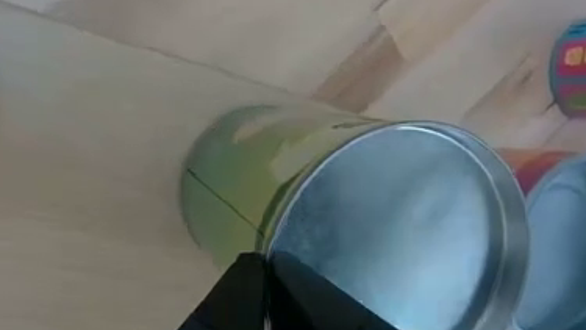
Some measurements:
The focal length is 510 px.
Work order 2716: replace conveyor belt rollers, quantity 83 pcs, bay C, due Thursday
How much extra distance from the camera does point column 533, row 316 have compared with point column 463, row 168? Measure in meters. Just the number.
0.046
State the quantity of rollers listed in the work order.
The work order lists 83 pcs of rollers.
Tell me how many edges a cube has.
12 edges
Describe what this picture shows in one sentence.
A green can with a silvery metal end sits close to dark gripper tips on a pale wood-look surface, with another round metal-ended object and a colourful item partly visible at the right edge.
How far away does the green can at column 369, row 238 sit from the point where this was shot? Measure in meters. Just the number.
0.118
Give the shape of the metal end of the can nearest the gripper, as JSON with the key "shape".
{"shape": "round"}
